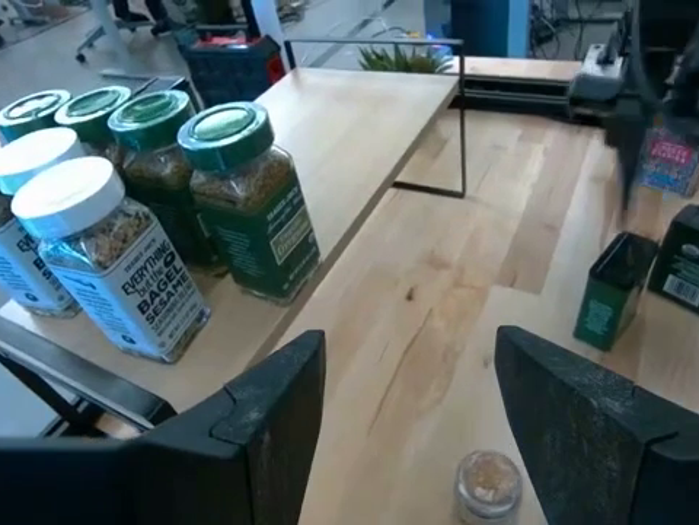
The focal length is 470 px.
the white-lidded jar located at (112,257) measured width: 54 mm
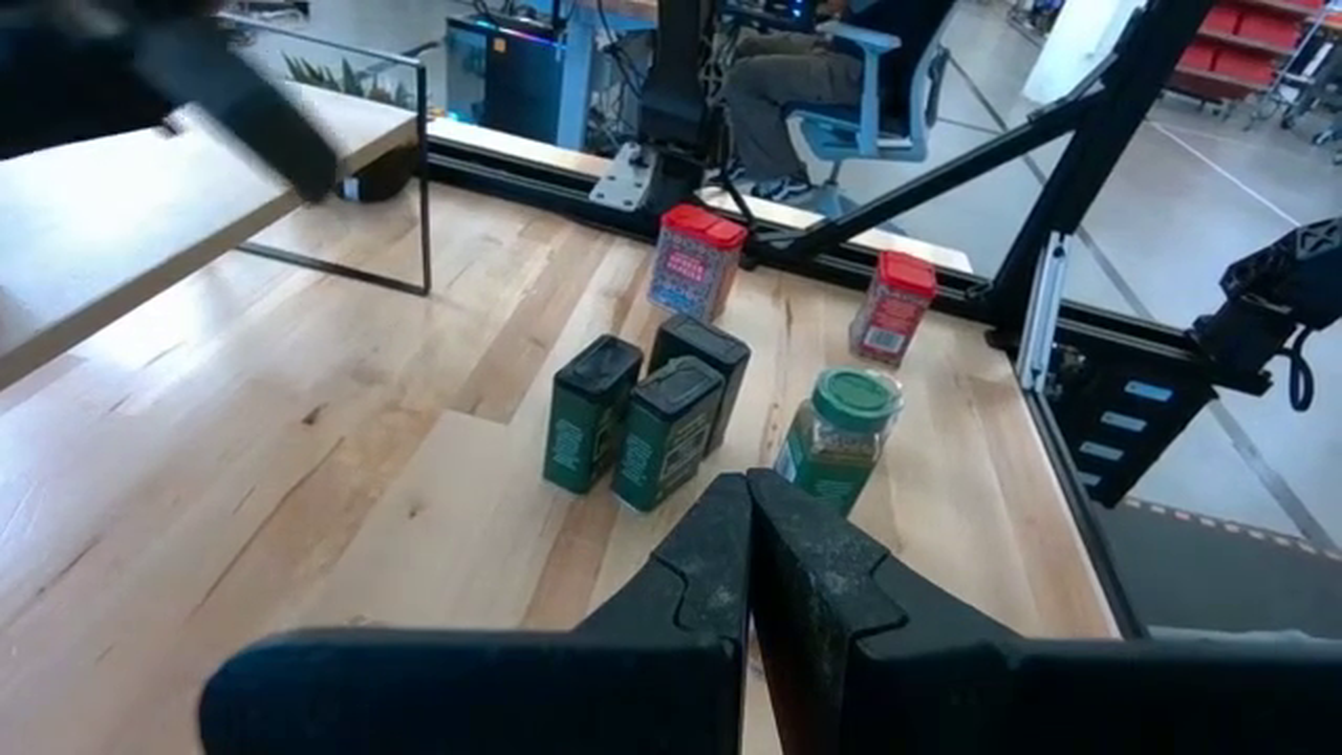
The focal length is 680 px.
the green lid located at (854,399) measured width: 47 mm
